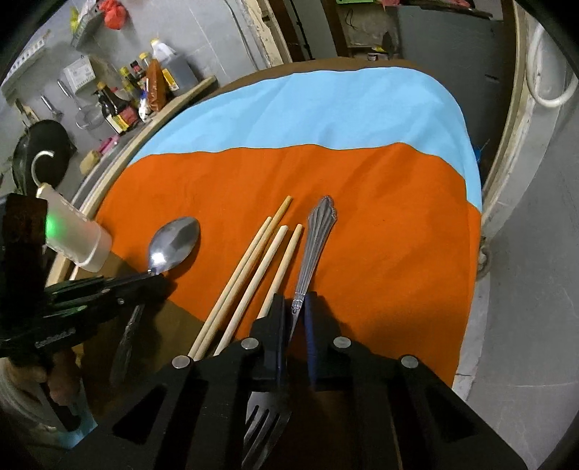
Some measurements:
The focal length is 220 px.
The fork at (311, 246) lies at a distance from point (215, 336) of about 3.2 in.
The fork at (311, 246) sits 5.3 in from the camera.
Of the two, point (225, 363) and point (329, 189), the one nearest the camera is point (225, 363).
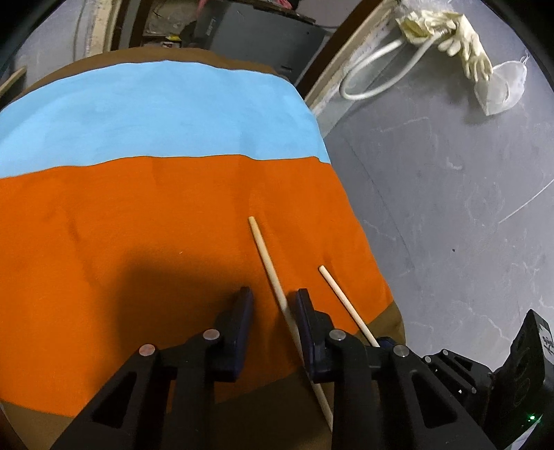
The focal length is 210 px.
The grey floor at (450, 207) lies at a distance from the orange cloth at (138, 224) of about 25.6 in.
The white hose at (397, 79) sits 16.8 in from the camera.
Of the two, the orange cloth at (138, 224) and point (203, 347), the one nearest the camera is point (203, 347).
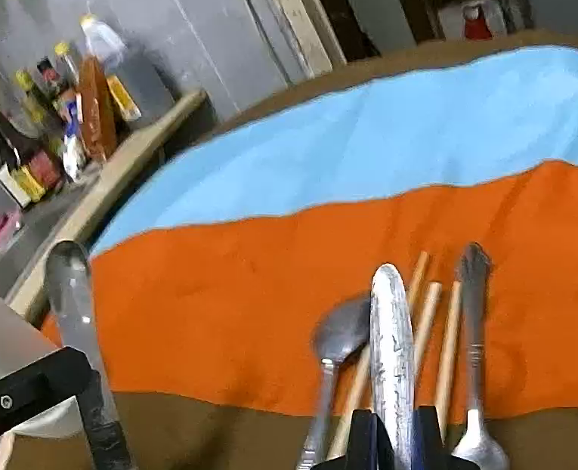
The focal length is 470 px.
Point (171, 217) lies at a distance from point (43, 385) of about 10.6 in.
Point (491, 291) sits 8.4 in from the camera.
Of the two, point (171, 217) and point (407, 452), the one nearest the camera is point (407, 452).
